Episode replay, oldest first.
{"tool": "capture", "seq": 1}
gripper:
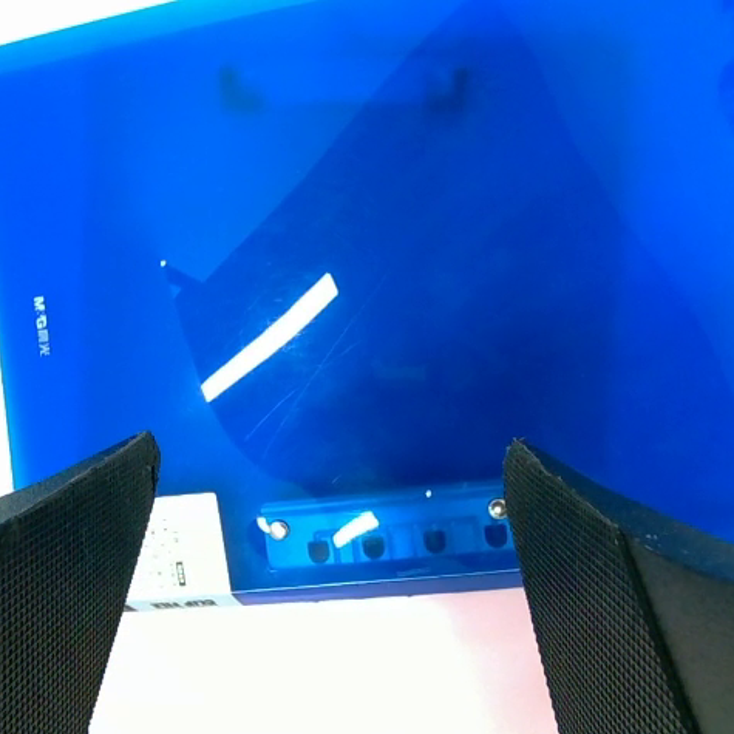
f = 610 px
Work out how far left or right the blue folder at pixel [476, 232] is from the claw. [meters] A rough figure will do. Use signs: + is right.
0.05
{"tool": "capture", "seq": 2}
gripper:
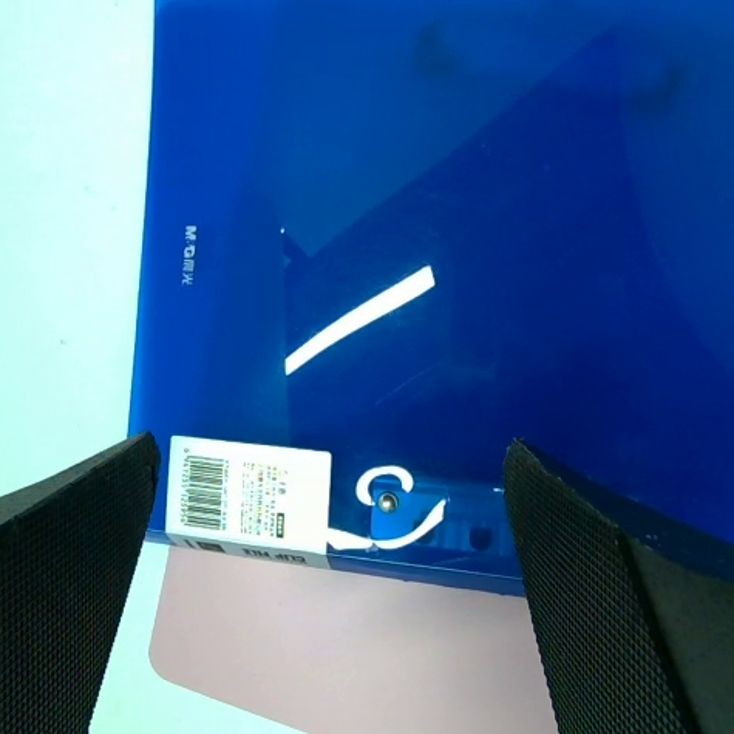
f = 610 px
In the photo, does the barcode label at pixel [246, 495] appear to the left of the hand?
Yep.
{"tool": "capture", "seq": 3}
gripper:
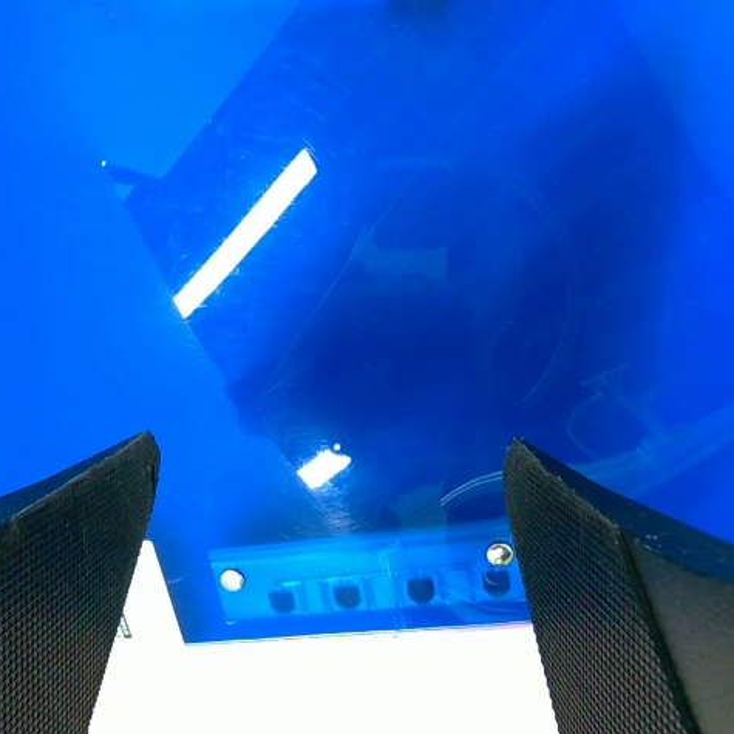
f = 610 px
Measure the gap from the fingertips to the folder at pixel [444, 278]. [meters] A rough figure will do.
0.06
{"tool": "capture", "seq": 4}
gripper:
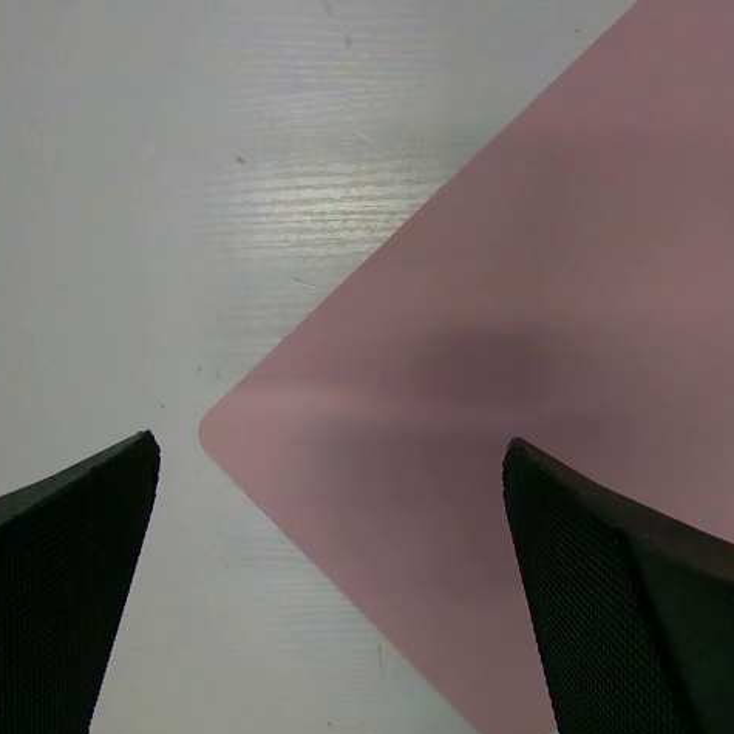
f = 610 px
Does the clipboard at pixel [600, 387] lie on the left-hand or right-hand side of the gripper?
right
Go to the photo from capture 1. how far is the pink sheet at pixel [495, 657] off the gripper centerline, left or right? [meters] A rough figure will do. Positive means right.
0.07
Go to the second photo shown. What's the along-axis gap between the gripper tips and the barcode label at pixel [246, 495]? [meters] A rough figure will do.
0.04
